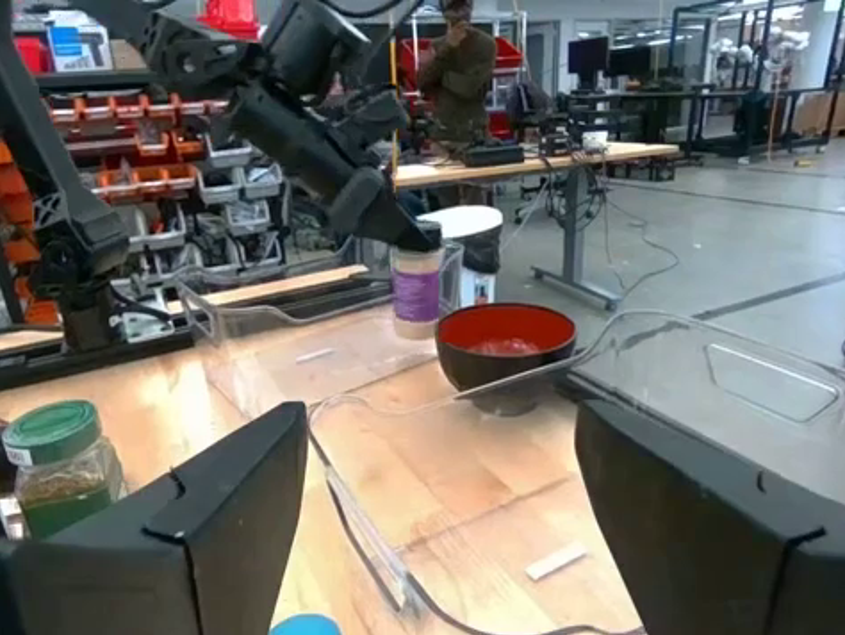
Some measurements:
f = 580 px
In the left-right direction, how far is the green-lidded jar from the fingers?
171 mm left
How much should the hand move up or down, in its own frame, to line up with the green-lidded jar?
99 mm down
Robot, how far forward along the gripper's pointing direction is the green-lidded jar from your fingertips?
146 mm
